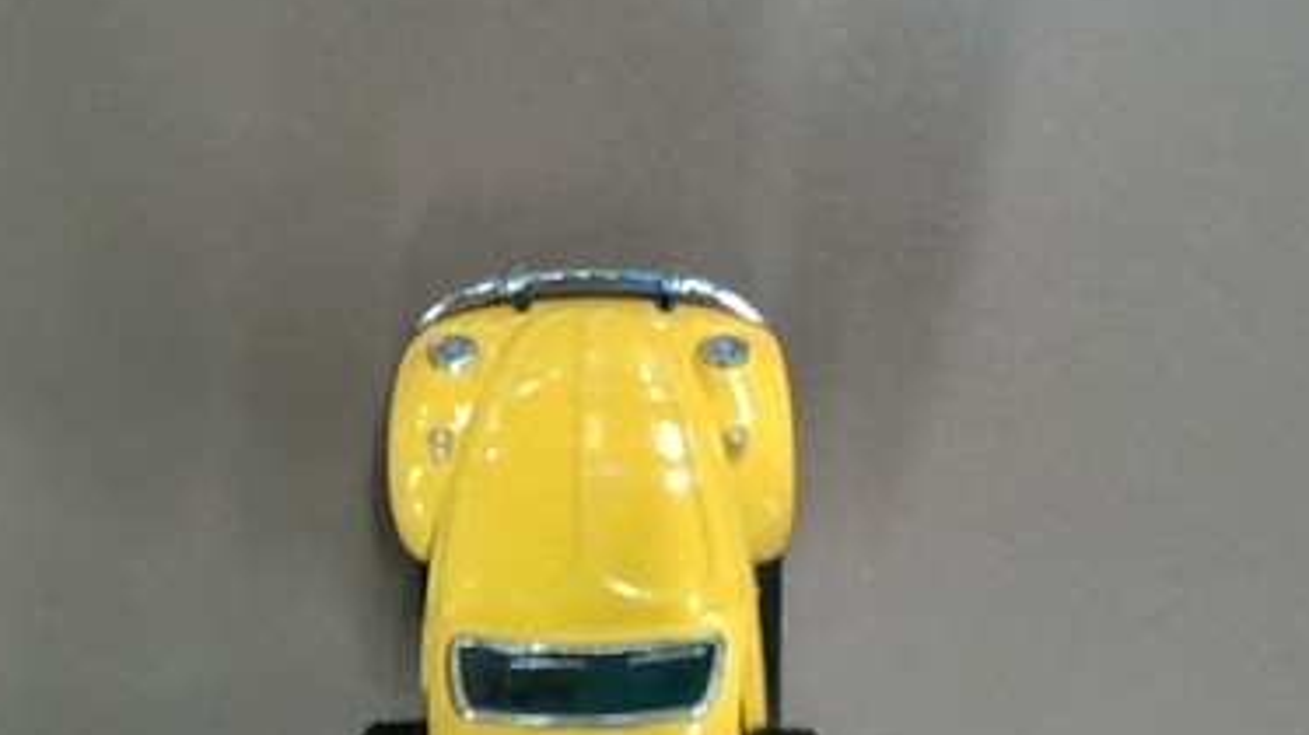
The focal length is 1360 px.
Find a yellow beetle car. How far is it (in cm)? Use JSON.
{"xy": [589, 463], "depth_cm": 14.0}
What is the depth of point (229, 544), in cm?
16.2
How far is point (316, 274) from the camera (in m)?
0.158
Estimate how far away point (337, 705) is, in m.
0.165
